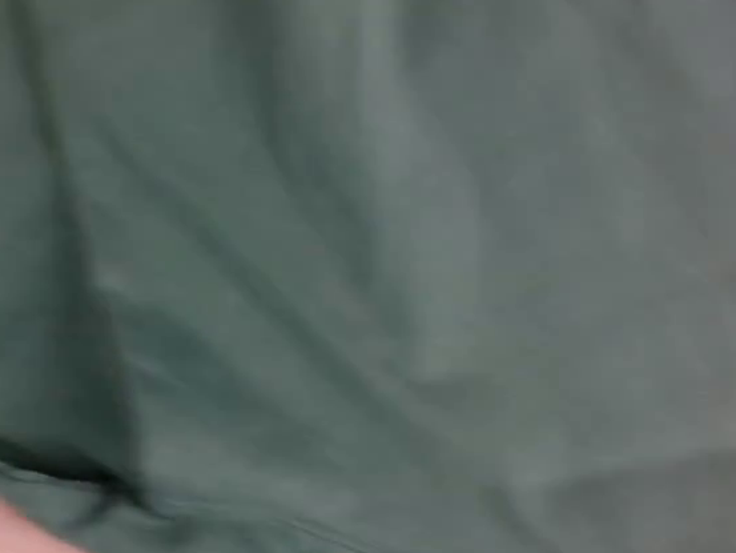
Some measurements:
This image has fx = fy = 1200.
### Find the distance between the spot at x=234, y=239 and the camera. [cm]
About 30.3 cm.

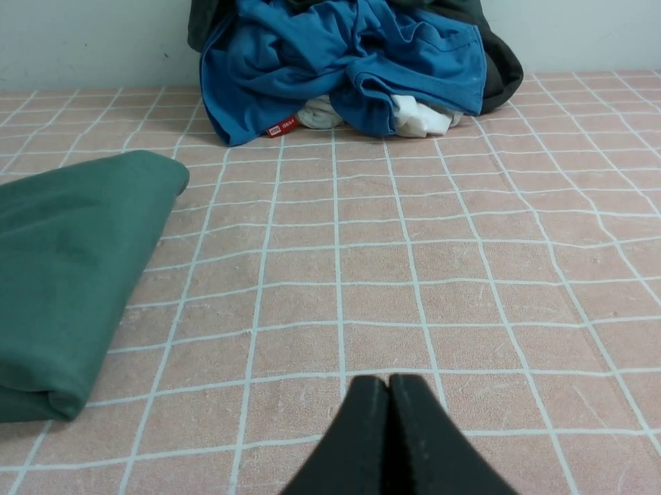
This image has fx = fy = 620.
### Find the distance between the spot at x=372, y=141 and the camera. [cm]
About 59.1 cm.

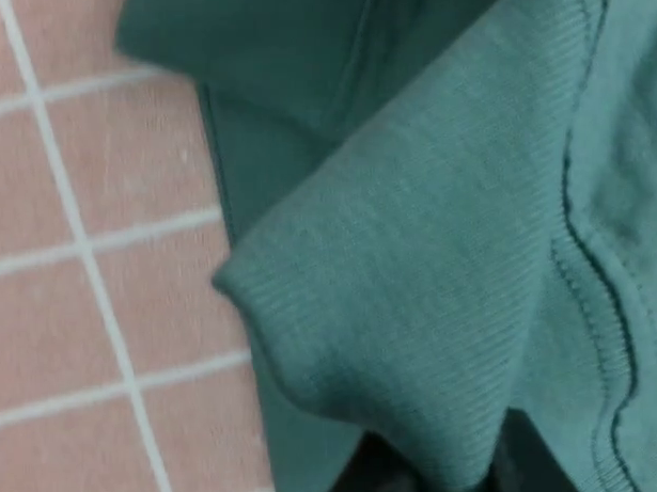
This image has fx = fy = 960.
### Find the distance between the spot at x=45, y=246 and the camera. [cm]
About 25.2 cm.

